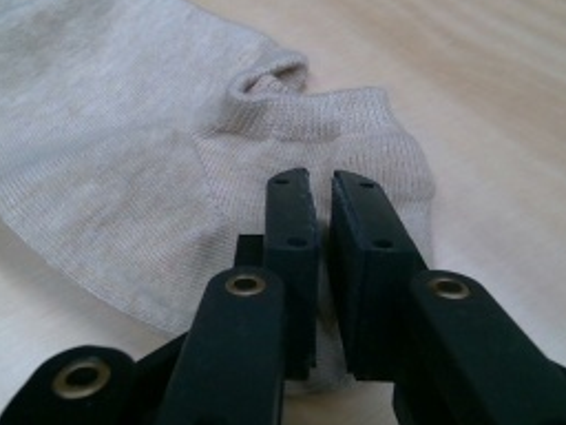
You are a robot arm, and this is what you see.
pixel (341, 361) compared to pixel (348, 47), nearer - Pixel (341, 361)
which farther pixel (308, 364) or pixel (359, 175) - Pixel (359, 175)
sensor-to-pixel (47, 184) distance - 9.7 cm
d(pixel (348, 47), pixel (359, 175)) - 6.2 cm
